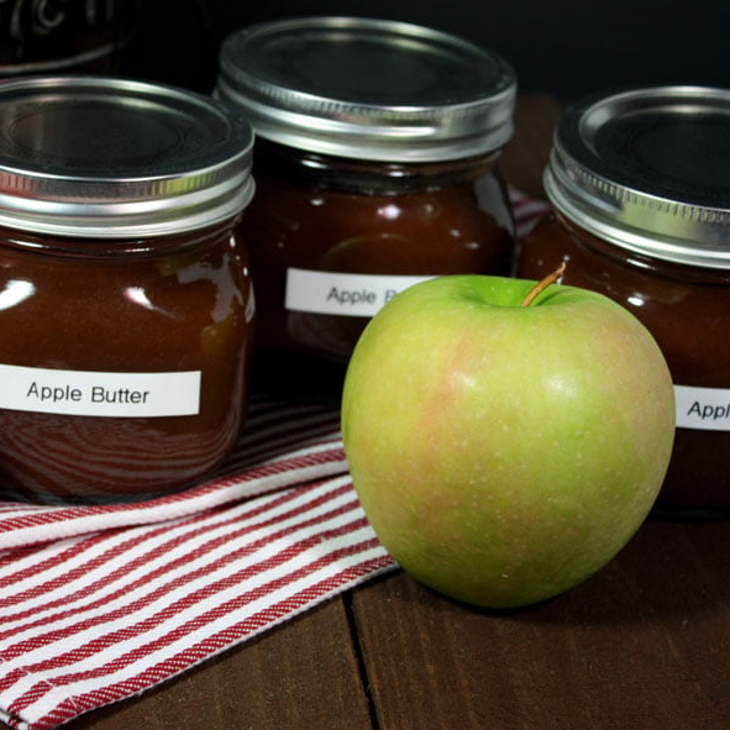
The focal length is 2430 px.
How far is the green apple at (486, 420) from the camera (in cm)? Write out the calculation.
Endpoints: (508, 278), (508, 609)
Actual size: about 7.8 cm
Size in pixels = 609 - 278 = 331 px
Depth = focal length * actual size / size in pixels = 2430 * 7.8 / 331 = 57.3 cm
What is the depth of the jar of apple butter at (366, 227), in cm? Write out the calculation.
Endpoints: (331, 17), (331, 391)
Actual size: about 10.1 cm
Size in pixels = 391 - 17 = 374 px
Depth = focal length * actual size / size in pixels = 2430 * 10.1 / 374 = 65.6 cm
